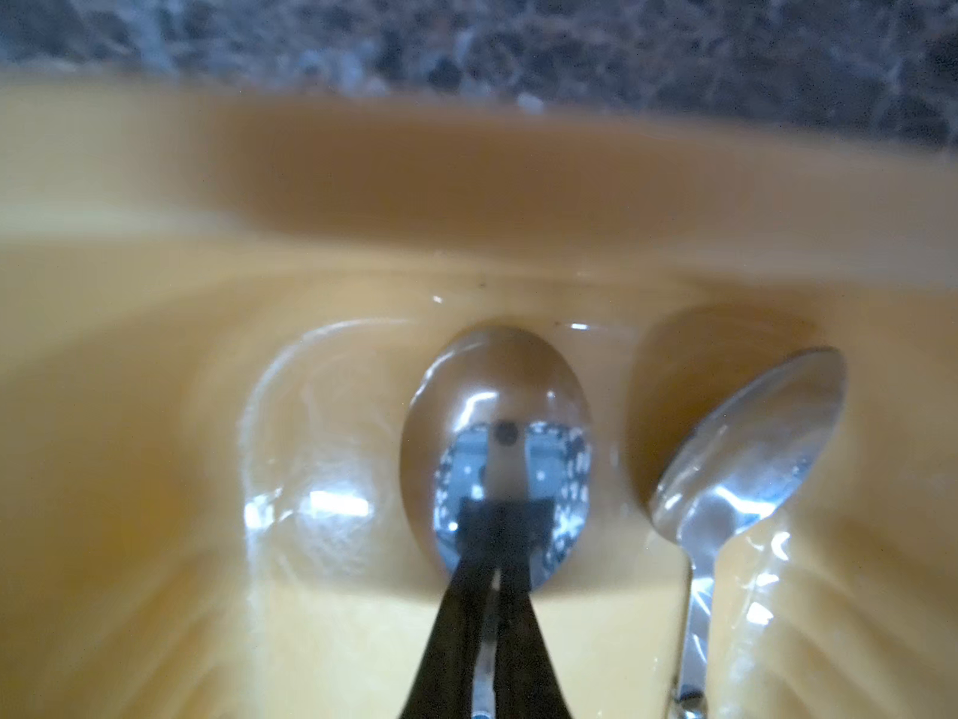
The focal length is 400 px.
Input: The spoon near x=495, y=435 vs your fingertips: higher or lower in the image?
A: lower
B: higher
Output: B
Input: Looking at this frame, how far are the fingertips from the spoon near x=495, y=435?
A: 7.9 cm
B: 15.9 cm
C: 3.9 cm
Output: C
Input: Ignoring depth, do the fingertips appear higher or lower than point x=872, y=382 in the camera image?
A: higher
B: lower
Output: B
